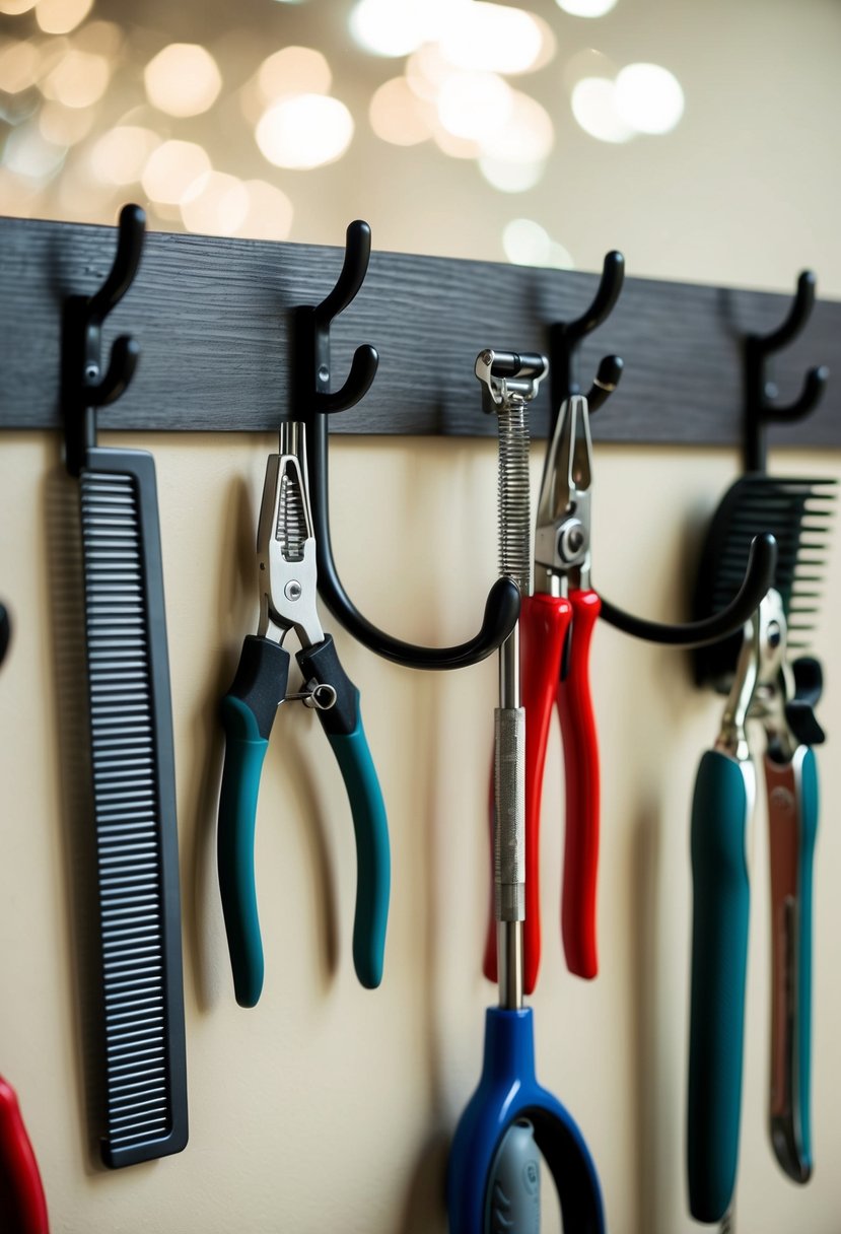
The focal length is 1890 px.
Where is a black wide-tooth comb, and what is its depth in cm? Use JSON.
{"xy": [794, 558], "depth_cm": 55.2}
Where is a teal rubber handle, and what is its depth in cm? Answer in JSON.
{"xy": [716, 980], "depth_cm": 52.5}
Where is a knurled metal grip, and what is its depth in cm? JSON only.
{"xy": [508, 813], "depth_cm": 48.6}
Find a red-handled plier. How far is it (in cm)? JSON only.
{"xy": [568, 691], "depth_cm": 50.3}
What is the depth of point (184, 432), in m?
0.470
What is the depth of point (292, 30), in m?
0.490
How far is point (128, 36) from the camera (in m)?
0.466
